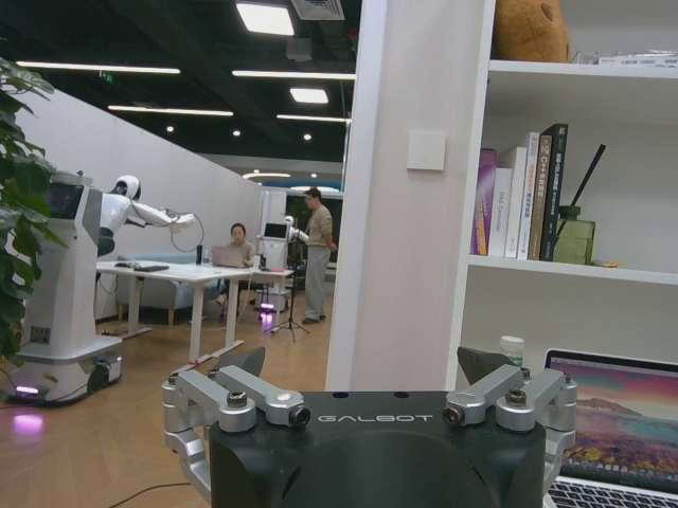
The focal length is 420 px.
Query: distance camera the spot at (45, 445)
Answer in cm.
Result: 196.8
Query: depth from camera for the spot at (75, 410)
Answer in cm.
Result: 234.5
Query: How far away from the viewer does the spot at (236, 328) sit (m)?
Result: 4.683
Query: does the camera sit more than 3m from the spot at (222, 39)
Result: yes
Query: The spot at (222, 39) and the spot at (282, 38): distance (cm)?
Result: 89.7
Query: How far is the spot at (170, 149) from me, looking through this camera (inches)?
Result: 200.2
